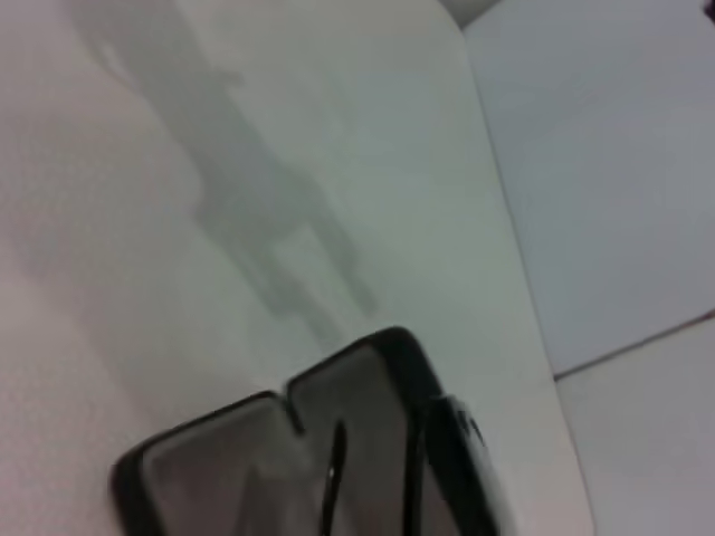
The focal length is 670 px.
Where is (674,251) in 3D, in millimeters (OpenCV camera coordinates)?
(196, -12, 432)

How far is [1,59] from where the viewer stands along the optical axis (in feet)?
0.780

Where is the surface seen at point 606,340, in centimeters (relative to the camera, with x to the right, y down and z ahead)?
(15.7, 4.5, 44.2)

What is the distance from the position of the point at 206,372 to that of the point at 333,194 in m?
0.150

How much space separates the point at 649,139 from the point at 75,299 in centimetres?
40.1

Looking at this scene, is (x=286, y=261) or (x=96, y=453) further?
(x=286, y=261)

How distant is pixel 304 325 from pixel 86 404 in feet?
0.360

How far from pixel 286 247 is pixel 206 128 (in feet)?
0.212

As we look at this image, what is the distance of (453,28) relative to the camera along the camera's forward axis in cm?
67.4

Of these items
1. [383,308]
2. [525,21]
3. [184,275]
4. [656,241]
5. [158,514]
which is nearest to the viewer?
[158,514]

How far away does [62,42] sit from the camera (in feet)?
0.866

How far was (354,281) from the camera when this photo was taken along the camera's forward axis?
13.42 inches

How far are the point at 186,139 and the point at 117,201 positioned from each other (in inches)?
2.24

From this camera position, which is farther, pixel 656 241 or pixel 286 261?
pixel 656 241

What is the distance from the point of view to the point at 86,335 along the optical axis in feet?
0.703

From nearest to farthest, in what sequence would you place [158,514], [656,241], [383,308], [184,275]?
[158,514] < [184,275] < [383,308] < [656,241]

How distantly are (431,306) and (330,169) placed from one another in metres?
0.097

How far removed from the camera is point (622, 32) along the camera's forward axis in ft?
1.720

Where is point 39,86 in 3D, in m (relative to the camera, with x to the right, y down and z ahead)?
(-0.117, -0.066, 0.245)

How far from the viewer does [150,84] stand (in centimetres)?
29.3

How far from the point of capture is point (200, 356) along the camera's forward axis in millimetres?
245

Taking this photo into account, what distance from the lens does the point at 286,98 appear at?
37.6cm

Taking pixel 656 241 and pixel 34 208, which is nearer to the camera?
pixel 34 208
